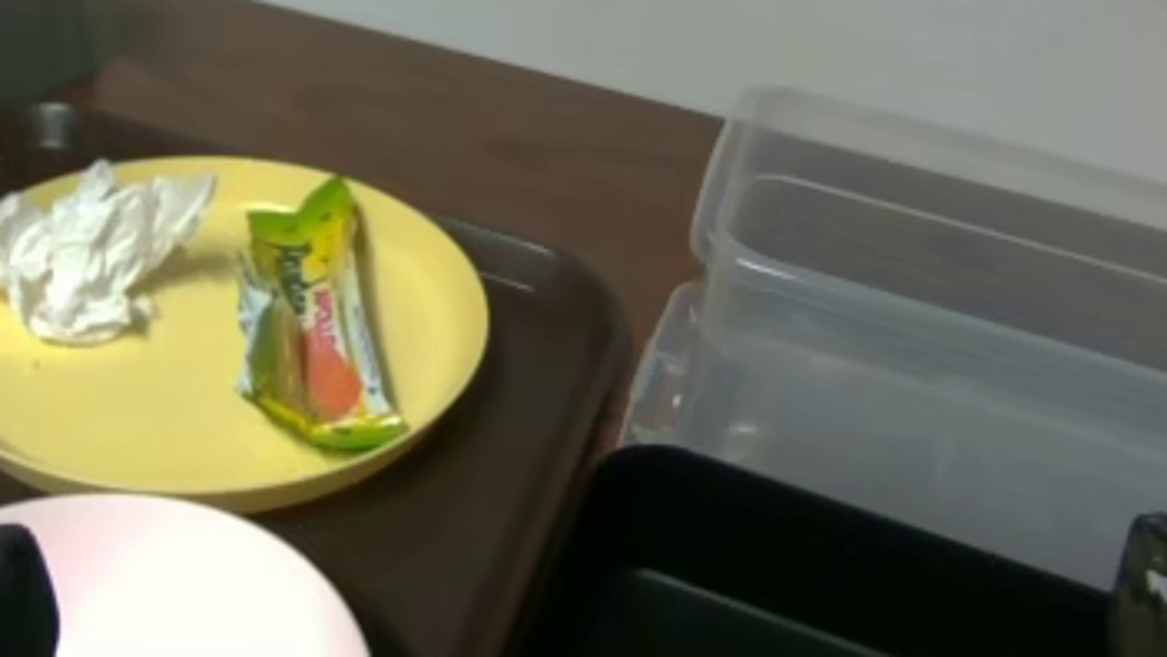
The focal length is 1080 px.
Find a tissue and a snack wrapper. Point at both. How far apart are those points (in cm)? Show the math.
Tissue: at (64, 257), depth ≈ 36.0 cm
Snack wrapper: at (316, 376), depth ≈ 35.2 cm
Gap across the image ≈ 9.5 cm
Depth gap = 36.0 - 35.2 = 0.8 cm
Distance = √(gap across the image² + depth gap²) = √(9.5² + 0.8²) = 9.5 cm
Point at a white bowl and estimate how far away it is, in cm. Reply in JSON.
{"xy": [213, 642], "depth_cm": 24.2}
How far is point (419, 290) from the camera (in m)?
0.398
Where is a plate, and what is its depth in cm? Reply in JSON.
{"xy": [94, 416], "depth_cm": 32.6}
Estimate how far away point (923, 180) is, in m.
0.375
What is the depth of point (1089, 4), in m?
0.543
